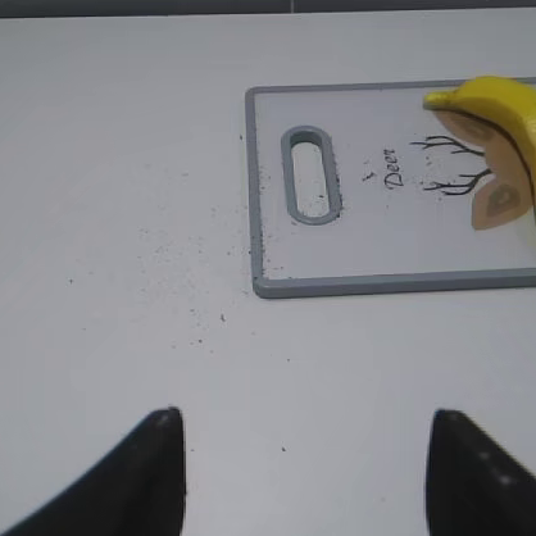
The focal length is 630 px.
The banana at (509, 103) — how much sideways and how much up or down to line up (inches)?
Centering the claw on the banana means moving it 6 inches right and 1 inch up.

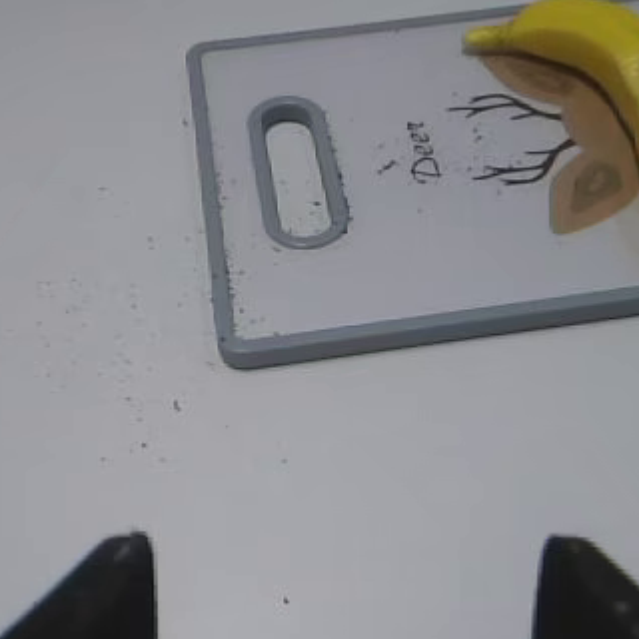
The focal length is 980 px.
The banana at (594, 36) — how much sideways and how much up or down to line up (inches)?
Centering the claw on the banana means moving it 5 inches right and 2 inches up.

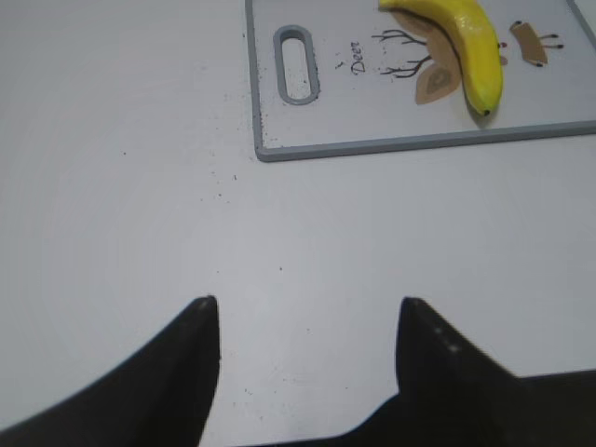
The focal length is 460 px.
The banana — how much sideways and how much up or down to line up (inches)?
Centering the claw on the banana means moving it 6 inches right and 4 inches up.

